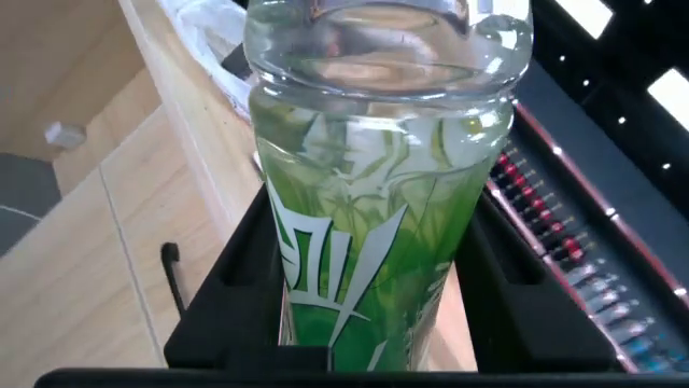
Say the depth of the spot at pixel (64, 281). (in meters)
Close to 0.455 m.
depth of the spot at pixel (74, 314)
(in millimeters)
That's 437 mm.
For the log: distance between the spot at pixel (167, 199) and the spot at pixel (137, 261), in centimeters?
Best guess: 8.0 cm.
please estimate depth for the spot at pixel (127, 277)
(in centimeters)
Looks like 40.8 cm.
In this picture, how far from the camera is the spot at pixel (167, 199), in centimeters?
The depth is 39.9 cm.
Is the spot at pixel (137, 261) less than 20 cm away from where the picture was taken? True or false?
false
